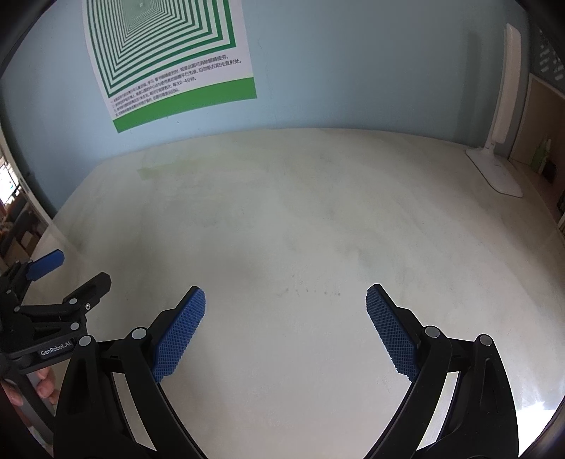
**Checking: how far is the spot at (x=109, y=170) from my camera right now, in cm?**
48.8 cm

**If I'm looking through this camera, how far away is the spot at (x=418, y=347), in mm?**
62 mm

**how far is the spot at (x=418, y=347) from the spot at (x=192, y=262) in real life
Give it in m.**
0.229 m

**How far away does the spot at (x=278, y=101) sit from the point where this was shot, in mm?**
402 mm

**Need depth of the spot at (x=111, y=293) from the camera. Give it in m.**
0.212 m

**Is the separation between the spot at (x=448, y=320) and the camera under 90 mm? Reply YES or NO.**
NO

